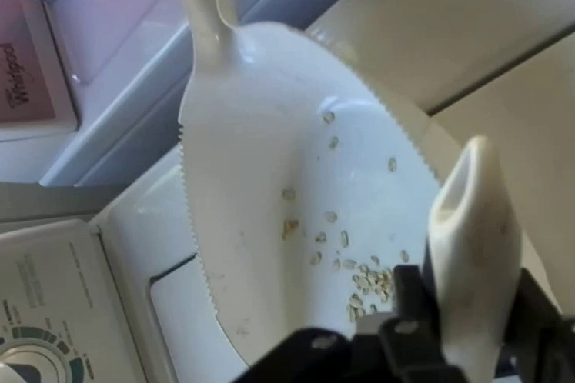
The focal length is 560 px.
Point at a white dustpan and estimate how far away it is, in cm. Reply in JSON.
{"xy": [312, 186], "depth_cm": 36.4}
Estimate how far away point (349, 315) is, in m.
0.35
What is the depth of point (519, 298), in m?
0.15
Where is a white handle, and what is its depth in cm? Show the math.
Position in the image: (473, 228)
Edges: (432, 275), (518, 275)
Span in the image = 518 − 432 = 86 px
Physical span ≈ 2.3 cm
Distance = focal length × physical span / span in the image = 560 × 2.3 / 86 = 15.0 cm
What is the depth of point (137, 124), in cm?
55.9
